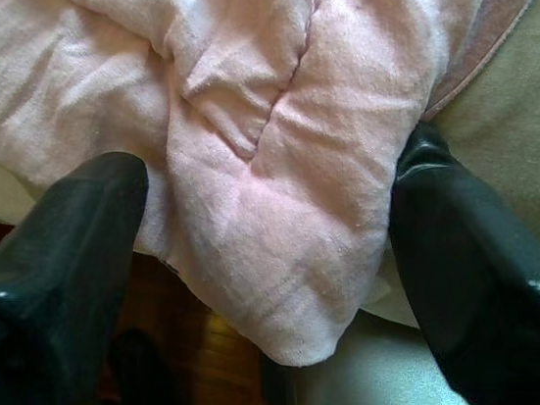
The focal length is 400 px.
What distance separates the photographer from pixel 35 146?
4.01 inches

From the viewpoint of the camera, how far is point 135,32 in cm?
9.0

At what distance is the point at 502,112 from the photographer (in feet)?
0.284

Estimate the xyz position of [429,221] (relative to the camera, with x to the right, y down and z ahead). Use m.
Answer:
(0.032, 0.004, 0.079)

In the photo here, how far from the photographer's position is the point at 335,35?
8.0 cm

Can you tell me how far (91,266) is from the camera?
0.203ft

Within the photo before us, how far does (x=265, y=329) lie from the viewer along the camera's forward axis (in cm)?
9.0

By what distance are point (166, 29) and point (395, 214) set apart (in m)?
0.067

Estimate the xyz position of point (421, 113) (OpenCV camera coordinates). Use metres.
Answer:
(0.032, -0.019, 0.083)

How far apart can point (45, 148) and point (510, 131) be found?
0.376 feet

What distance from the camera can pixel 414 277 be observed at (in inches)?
3.31

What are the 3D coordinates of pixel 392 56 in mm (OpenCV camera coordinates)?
(25, -30, 79)

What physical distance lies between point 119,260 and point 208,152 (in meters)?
0.031

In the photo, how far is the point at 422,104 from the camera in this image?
0.267ft

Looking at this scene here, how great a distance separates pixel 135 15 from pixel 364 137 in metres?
0.059

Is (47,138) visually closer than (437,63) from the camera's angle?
No

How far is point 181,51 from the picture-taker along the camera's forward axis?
0.085 meters

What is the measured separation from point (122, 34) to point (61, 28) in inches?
0.60
